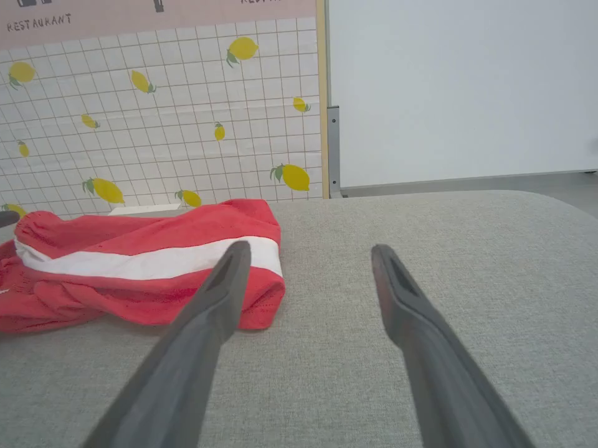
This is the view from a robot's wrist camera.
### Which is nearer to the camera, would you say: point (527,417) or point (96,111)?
point (527,417)

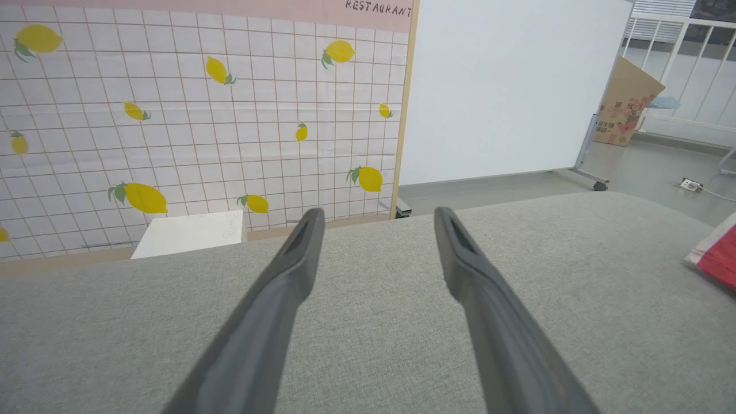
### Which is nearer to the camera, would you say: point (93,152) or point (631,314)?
point (631,314)

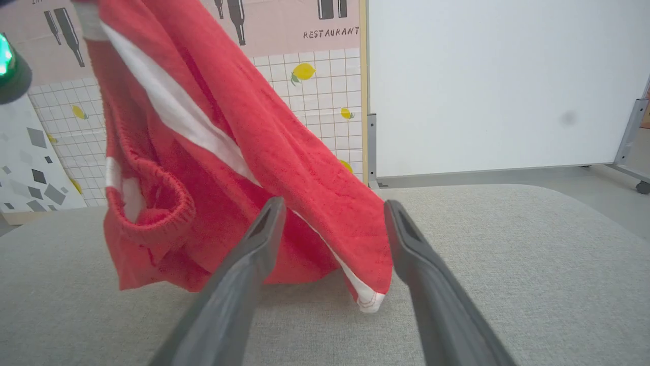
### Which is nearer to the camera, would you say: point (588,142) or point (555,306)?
point (555,306)

